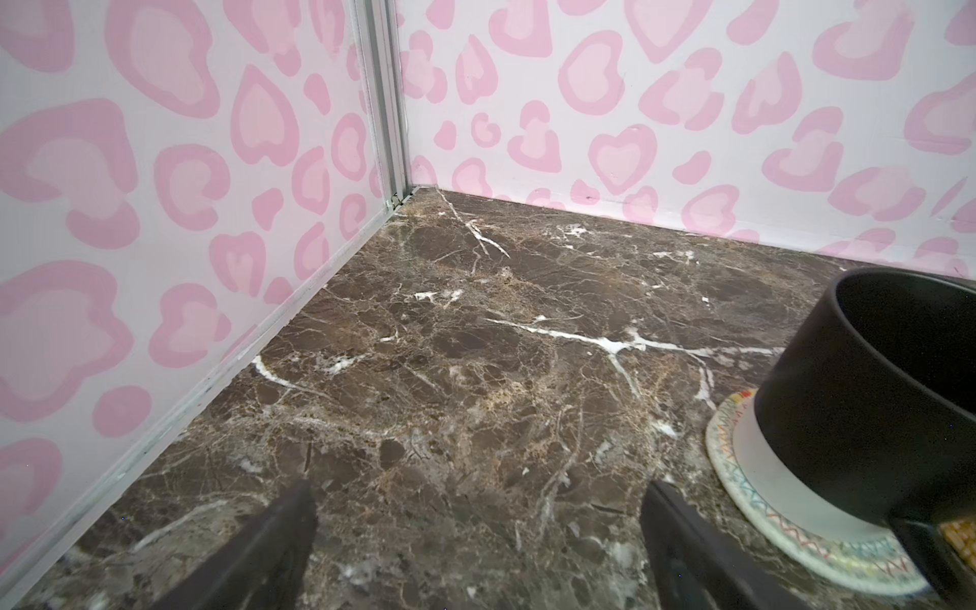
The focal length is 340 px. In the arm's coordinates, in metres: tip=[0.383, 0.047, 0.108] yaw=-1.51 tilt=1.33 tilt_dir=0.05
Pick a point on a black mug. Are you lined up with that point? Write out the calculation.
Black mug: at (871, 402)
Where the gripper would land if lowered vertically: (467, 597)
Gap right in the picture ≈ 0.151 m
Gap up in the picture ≈ 0.035 m
Picture right, in the arm's axes = (cos(yaw), sin(yaw)) = (cos(-1.51), sin(-1.51)) = (0.061, -0.998)
Picture up, in the arm's axes = (-sin(yaw), cos(yaw)) = (0.998, 0.061)
Move = gap right × picture right + gap up × picture up = 0.151 × (0.061, -0.998) + 0.035 × (0.998, 0.061) = (0.044, -0.149) m
New position = tip + move = (0.383, 0.047) + (0.044, -0.149) = (0.427, -0.102) m
Length of the move = √(0.044² + (-0.149)²) = 0.155 m
Lined up (within 0.02 m)? 0.155 ≥ 0.02, so no
